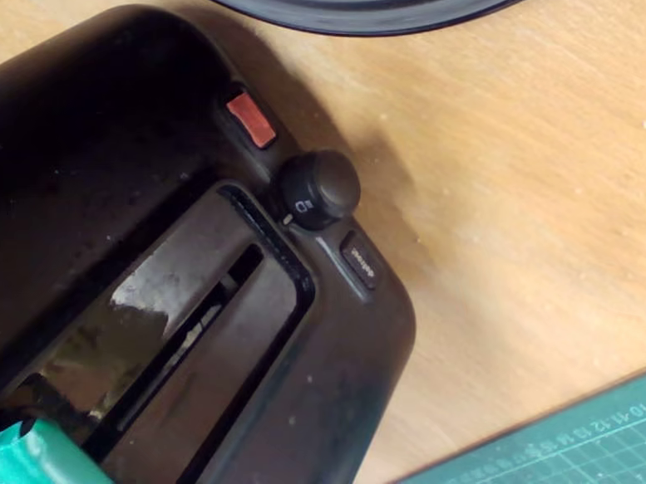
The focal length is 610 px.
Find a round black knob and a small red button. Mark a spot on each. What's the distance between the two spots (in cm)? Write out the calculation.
Round black knob: at (318, 175), depth ≈ 28.3 cm
Small red button: at (244, 107), depth ≈ 28.9 cm
Offset across the image ≈ 4.7 cm
Depth offset = 28.9 − 28.3 = 0.6 cm
Total distance = √(offset across the image² + depth offset²) = √(4.7² + 0.6²) = 4.7 cm
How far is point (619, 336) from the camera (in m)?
0.33
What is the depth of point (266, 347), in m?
0.26
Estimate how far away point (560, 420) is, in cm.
38.6
